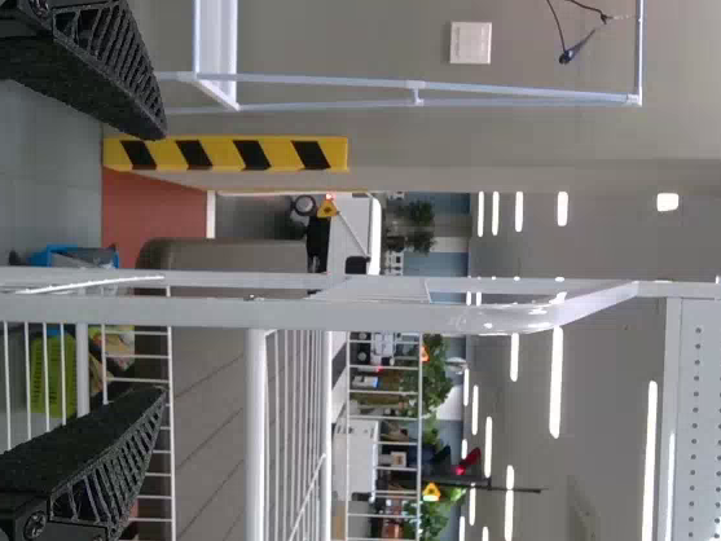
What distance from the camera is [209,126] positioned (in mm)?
1611

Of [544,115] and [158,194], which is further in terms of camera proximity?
[158,194]

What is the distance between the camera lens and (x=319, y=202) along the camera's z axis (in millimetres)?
4223

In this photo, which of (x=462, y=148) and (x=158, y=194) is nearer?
(x=462, y=148)

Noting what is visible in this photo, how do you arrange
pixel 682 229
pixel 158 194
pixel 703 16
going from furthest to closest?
1. pixel 682 229
2. pixel 158 194
3. pixel 703 16

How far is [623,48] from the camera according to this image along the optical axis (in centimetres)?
144.0

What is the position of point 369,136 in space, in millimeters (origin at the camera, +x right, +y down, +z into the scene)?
(28, -407, 1540)

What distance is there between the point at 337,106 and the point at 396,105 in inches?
7.69

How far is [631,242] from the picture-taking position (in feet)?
12.463

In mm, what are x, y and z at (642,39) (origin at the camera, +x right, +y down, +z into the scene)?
(815, -668, 1433)

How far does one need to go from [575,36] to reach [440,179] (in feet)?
2.037

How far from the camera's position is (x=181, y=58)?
1604 millimetres

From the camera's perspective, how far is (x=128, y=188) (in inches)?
75.72

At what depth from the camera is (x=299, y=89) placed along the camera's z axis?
61.36 inches

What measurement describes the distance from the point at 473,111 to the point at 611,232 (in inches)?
126.91

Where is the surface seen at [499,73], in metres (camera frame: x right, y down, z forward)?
(0.410, -0.584, 1.482)

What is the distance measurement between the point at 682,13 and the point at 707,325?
134.4 centimetres

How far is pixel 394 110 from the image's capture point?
1.526 m

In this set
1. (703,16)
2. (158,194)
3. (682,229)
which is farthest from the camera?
(682,229)

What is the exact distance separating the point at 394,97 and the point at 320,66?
253 millimetres

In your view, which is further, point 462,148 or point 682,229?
point 682,229

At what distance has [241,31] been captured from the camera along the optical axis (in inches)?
62.36

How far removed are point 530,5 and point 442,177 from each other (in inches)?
23.57
